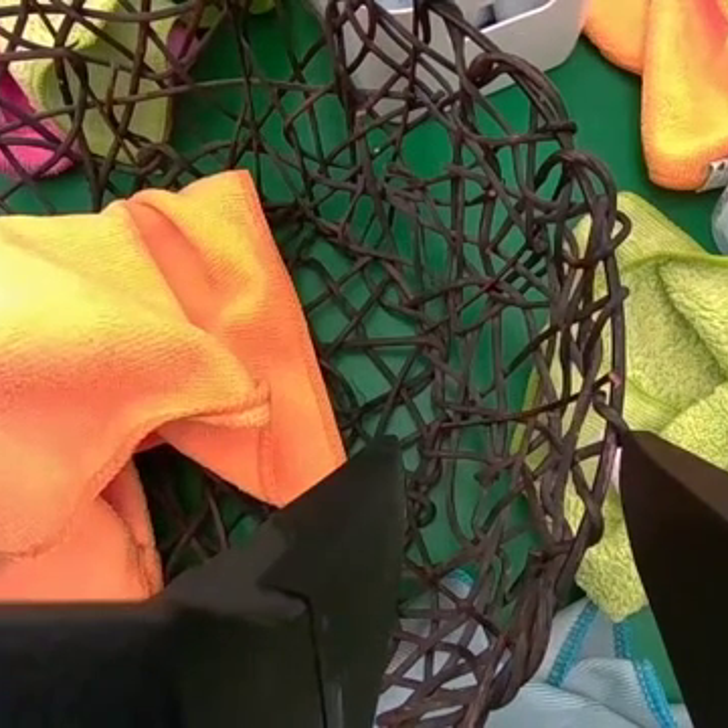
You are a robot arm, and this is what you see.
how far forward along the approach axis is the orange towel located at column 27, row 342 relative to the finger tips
0.072 metres
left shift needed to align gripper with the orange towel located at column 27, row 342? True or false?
true
